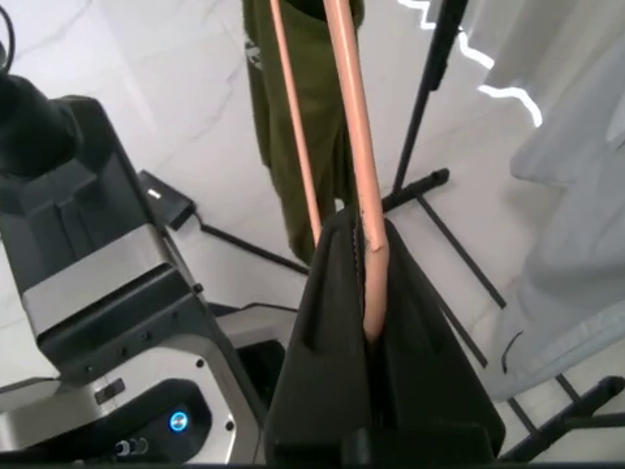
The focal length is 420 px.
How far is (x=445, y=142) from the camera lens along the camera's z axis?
1.39 metres

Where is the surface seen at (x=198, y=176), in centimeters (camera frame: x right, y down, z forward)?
(-35.6, -18.2, 132.3)

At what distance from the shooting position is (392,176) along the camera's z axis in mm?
1337

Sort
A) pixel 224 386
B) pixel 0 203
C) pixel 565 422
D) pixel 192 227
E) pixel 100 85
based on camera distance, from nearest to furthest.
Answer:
pixel 224 386 < pixel 0 203 < pixel 565 422 < pixel 192 227 < pixel 100 85

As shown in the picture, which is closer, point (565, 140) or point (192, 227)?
point (565, 140)

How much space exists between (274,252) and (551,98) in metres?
1.05

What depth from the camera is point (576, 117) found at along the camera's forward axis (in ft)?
2.45

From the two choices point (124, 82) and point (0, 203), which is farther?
point (124, 82)

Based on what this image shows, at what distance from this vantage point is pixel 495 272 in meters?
1.19

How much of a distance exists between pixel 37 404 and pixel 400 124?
4.294 ft

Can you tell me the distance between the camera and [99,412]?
36.6 centimetres

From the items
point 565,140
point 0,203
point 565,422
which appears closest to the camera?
point 0,203

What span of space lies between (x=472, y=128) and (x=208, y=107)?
906 mm

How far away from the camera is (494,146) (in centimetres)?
138.3

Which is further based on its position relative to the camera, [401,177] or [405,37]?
[405,37]

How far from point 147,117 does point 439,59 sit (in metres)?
1.02

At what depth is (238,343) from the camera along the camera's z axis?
832mm

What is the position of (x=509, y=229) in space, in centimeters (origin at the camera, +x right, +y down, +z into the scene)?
(59.7, -1.4, 124.8)

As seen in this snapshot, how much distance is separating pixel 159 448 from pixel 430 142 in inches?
49.56

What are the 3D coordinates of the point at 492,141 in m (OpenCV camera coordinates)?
(0.608, -0.314, 1.391)

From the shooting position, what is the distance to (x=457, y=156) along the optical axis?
1.37m

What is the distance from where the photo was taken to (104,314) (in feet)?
1.31

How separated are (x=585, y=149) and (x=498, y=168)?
64.3 centimetres
